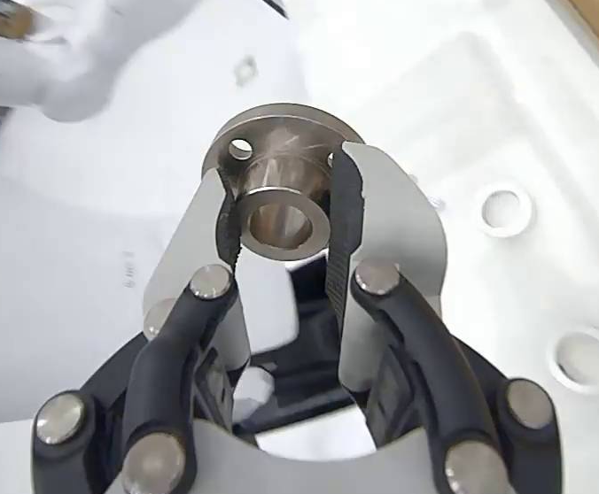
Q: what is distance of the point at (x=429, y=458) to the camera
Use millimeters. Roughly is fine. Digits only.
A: 65
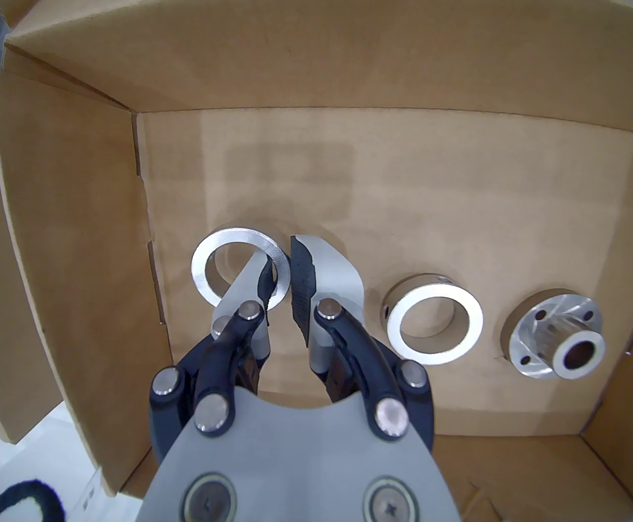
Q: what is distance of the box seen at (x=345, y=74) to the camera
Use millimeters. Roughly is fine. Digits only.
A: 88
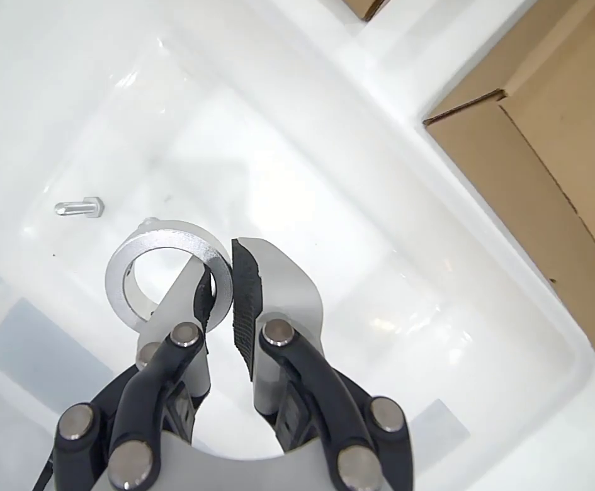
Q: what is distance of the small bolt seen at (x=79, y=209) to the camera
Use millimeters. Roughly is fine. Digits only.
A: 166
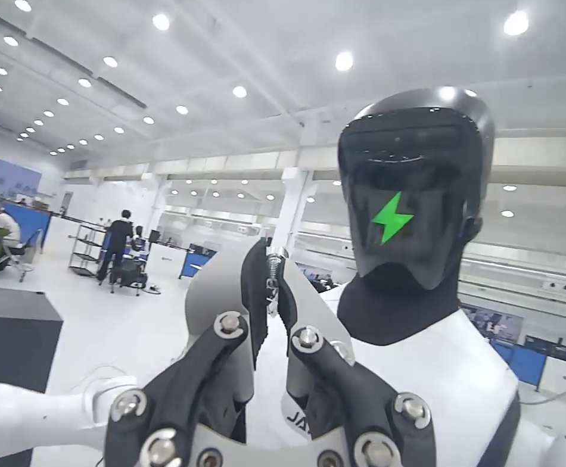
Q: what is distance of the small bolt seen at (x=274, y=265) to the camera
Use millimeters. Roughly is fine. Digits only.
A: 123
